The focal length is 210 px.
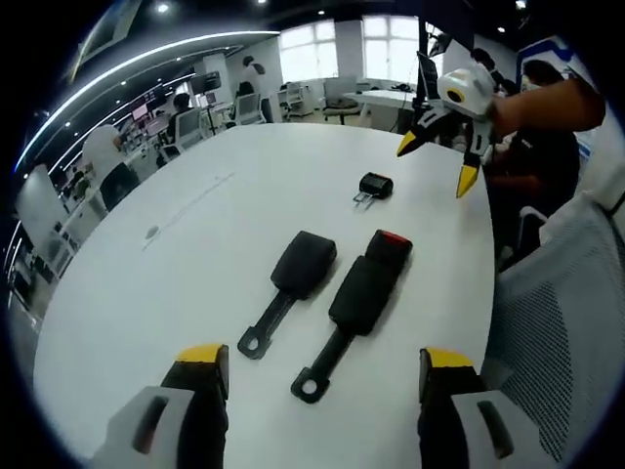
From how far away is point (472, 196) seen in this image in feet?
1.086

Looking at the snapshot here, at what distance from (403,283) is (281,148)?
478mm

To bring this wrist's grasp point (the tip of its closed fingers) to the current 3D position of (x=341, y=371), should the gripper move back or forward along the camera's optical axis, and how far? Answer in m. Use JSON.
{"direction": "forward", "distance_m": 0.044}

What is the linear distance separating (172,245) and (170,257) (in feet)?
0.090

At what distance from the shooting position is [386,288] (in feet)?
0.639

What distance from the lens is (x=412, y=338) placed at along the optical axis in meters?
0.175

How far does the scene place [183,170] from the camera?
52.0 centimetres

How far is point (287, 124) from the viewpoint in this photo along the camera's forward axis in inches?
27.84

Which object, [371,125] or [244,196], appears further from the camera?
[371,125]

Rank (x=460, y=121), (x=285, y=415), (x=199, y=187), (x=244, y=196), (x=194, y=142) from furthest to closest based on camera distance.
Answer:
1. (x=194, y=142)
2. (x=199, y=187)
3. (x=244, y=196)
4. (x=460, y=121)
5. (x=285, y=415)

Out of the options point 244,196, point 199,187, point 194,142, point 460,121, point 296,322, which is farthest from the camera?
point 194,142

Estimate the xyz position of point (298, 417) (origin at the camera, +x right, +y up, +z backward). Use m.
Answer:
(-0.018, -0.142, -0.130)

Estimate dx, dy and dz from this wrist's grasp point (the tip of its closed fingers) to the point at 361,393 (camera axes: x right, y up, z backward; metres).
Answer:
(0.033, -0.066, -0.029)

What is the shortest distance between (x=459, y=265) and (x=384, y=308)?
0.131 metres

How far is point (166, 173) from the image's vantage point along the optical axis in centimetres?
54.0

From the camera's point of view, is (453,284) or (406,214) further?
(406,214)

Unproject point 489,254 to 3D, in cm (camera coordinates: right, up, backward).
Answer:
(25.6, -0.8, -23.4)

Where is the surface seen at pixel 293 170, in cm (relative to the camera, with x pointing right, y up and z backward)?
(-5.6, 16.5, -41.1)

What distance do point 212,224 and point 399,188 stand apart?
1.100 feet

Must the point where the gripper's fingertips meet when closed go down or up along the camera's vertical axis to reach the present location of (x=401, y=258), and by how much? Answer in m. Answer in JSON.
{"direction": "up", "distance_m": 0.048}

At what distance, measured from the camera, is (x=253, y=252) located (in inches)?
10.32

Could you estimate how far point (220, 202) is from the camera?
0.352 metres

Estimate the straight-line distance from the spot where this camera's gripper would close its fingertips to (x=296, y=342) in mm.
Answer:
78

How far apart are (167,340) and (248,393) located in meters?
0.119

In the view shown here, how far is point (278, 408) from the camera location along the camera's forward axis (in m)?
0.135

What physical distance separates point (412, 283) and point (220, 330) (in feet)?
0.716
